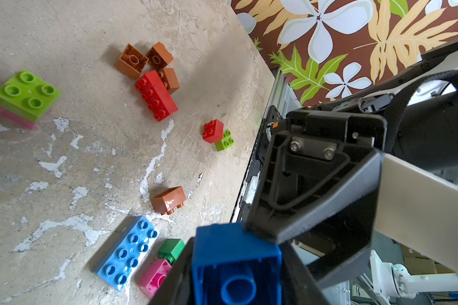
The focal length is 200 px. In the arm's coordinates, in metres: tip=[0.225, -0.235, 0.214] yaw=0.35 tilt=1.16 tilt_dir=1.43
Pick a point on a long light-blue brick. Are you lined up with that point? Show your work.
Long light-blue brick: pixel (127, 253)
Going straight down, the gripper lands at: (99, 244)
Error right in the picture ≈ 0.022 m
Error up in the picture ≈ -0.007 m
Picture right, in the arm's axes = (cos(yaw), sin(yaw)) = (cos(0.35), sin(0.35)) = (0.939, 0.343)
Picture up, in the arm's axes = (-sin(yaw), cos(yaw)) = (-0.343, 0.939)
Move = error right × picture right + error up × picture up = 0.022 × (0.939, 0.343) + (-0.007) × (-0.343, 0.939) = (0.023, 0.001) m
Goal = tip + move = (0.225, -0.235) + (0.023, 0.001) = (0.248, -0.234) m
Length of the move = √(0.023² + 0.001²) = 0.023 m
Lined up (within 0.02 m)? 0.023 ≥ 0.02, so no
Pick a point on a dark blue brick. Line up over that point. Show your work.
Dark blue brick: pixel (237, 268)
Going straight down, the gripper lands at: (99, 244)
Error right in the picture ≈ -0.015 m (measured in the arm's xy plane; from this camera angle, the point appears right of the landing spot)
Error up in the picture ≈ -0.006 m
Picture right, in the arm's axes = (cos(yaw), sin(yaw)) = (cos(0.35), sin(0.35)) = (0.939, 0.343)
Picture up, in the arm's axes = (-sin(yaw), cos(yaw)) = (-0.343, 0.939)
Move = error right × picture right + error up × picture up = -0.015 × (0.939, 0.343) + (-0.006) × (-0.343, 0.939) = (-0.012, -0.011) m
Goal = tip + move = (0.225, -0.235) + (-0.012, -0.011) = (0.213, -0.246) m
Length of the move = √((-0.012)² + (-0.011)²) = 0.016 m
Lined up before moving (within 0.02 m)? 0.016 < 0.02, so yes
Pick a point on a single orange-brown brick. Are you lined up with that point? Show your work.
Single orange-brown brick: pixel (169, 201)
Going straight down, the gripper lands at: (99, 244)
Error right in the picture ≈ 0.058 m
Error up in the picture ≈ 0.047 m
Picture right, in the arm's axes = (cos(yaw), sin(yaw)) = (cos(0.35), sin(0.35)) = (0.939, 0.343)
Picture up, in the arm's axes = (-sin(yaw), cos(yaw)) = (-0.343, 0.939)
Move = error right × picture right + error up × picture up = 0.058 × (0.939, 0.343) + 0.047 × (-0.343, 0.939) = (0.038, 0.064) m
Goal = tip + move = (0.225, -0.235) + (0.038, 0.064) = (0.263, -0.171) m
Length of the move = √(0.038² + 0.064²) = 0.074 m
Lined up (within 0.02 m)? 0.074 ≥ 0.02, so no
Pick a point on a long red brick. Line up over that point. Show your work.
Long red brick: pixel (156, 100)
Going straight down, the gripper lands at: (99, 244)
Error right in the picture ≈ 0.017 m
Error up in the picture ≈ 0.173 m
Picture right, in the arm's axes = (cos(yaw), sin(yaw)) = (cos(0.35), sin(0.35)) = (0.939, 0.343)
Picture up, in the arm's axes = (-sin(yaw), cos(yaw)) = (-0.343, 0.939)
Move = error right × picture right + error up × picture up = 0.017 × (0.939, 0.343) + 0.173 × (-0.343, 0.939) = (-0.043, 0.168) m
Goal = tip + move = (0.225, -0.235) + (-0.043, 0.168) = (0.182, -0.067) m
Length of the move = √((-0.043)² + 0.168²) = 0.173 m
Lined up before moving (within 0.02 m)? 0.173 ≥ 0.02, so no
